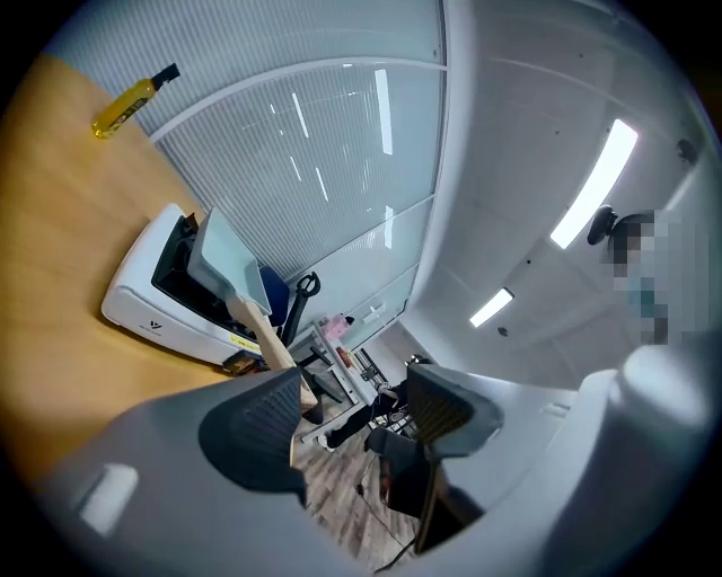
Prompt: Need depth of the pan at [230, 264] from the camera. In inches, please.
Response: 12.3 in

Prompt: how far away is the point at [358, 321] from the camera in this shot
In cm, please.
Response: 254.7 cm

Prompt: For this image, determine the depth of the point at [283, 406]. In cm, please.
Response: 6.9 cm

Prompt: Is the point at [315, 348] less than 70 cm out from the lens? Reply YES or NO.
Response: NO

